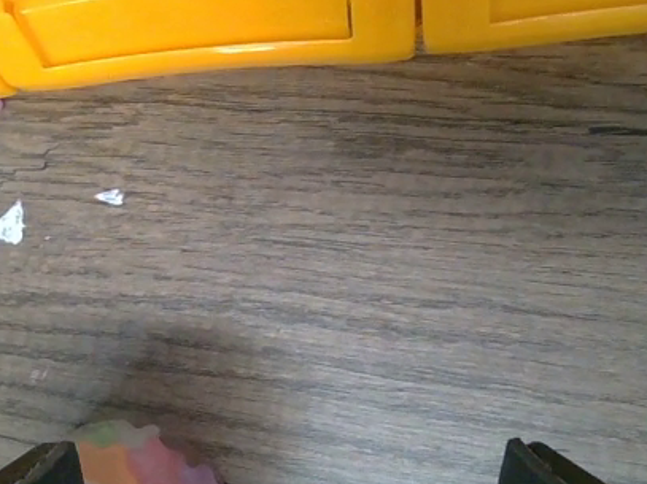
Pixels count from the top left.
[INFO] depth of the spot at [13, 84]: 7.0 in
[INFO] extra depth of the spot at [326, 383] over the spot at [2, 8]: 1.4 in
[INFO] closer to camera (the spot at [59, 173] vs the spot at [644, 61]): the spot at [644, 61]
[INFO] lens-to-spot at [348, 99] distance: 7.6 in
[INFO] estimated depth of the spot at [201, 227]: 8.0 in
